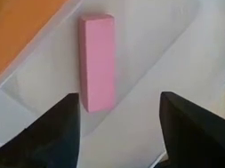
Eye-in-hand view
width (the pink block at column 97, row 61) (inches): 1.1
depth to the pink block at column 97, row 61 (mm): 223
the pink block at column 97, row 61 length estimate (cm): 7.8
